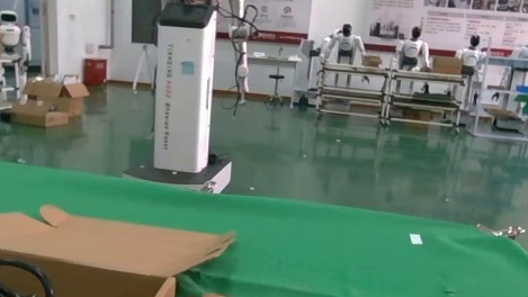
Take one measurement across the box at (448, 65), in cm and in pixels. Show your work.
True size ≈ 36.6 cm
Edge pixels: (432, 63), (462, 67)
Apparent size = √((462 − 432)² + (67 − 63)²) = 30 px
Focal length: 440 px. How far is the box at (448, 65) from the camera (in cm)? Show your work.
Distance from the camera = focal length × true size / apparent size = 440 × 36.6 / 30 = 536.8 cm
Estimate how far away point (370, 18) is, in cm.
624.1
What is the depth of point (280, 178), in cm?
354.0
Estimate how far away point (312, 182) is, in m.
3.504
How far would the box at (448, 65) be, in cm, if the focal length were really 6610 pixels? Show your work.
Distance from the camera = focal length × true size / apparent size = 6610 × 36.6 / 30 = 8064.2 cm
